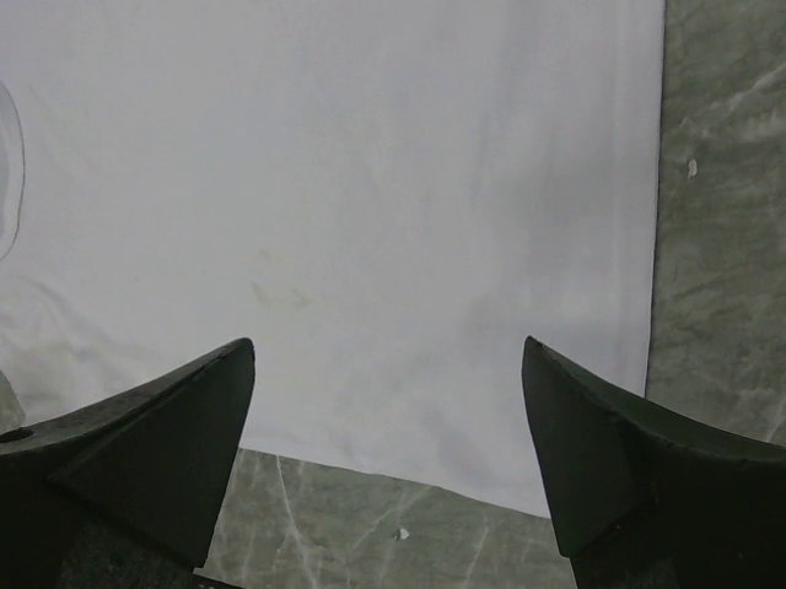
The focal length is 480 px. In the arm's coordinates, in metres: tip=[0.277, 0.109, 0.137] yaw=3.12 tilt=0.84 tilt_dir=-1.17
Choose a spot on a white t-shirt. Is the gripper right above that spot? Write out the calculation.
White t-shirt: at (370, 184)
Going straight down, the gripper lands at: (493, 299)
Offset right in the image ≈ -0.074 m
Offset up in the image ≈ 0.063 m
Image right, in the arm's axes = (cos(yaw), sin(yaw)) = (cos(3.12), sin(3.12)) = (-1.000, 0.022)
Image up, in the arm's axes = (-sin(yaw), cos(yaw)) = (-0.022, -1.000)
Move = offset right · image right + offset up · image up = -0.074 · (-1.000, 0.022) + 0.063 · (-0.022, -1.000) = (0.073, -0.065) m
Goal = tip + move = (0.277, 0.109) + (0.073, -0.065) = (0.350, 0.044) m
Length of the move = √(0.073² + (-0.065)²) = 0.098 m
Lined up (within 0.02 m)? 0.098 ≥ 0.02, so no
